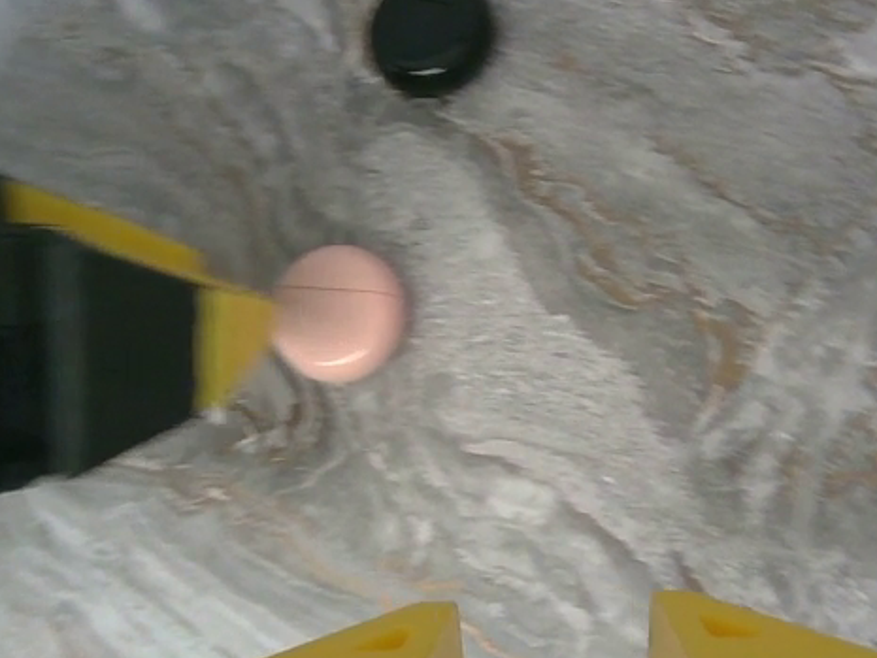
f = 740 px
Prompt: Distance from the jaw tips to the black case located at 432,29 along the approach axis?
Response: About 8.8 inches

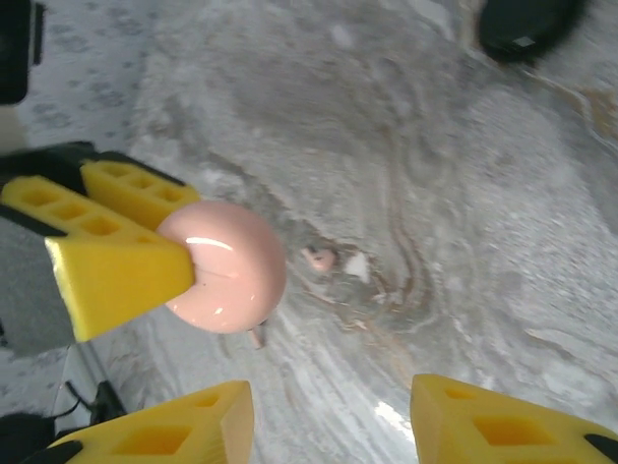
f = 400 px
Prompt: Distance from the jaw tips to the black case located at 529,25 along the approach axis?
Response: About 5.6 inches

